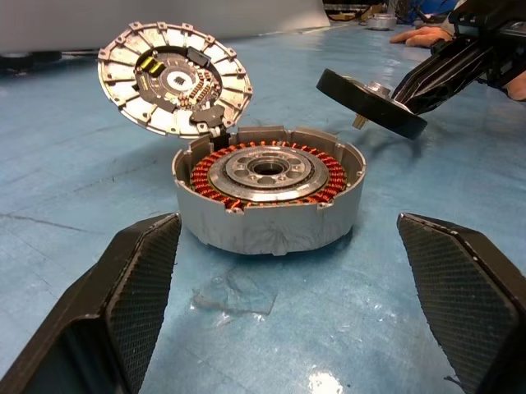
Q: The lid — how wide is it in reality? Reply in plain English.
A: In reality, the lid is 8.5 centimetres wide.
